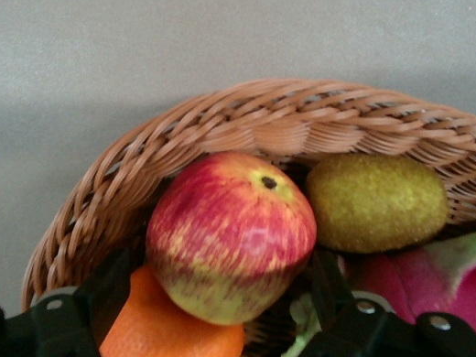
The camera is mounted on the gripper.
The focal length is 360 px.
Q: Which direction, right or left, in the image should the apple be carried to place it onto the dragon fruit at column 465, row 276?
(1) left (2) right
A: (2) right
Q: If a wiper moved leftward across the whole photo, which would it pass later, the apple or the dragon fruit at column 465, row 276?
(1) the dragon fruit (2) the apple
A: (2) the apple
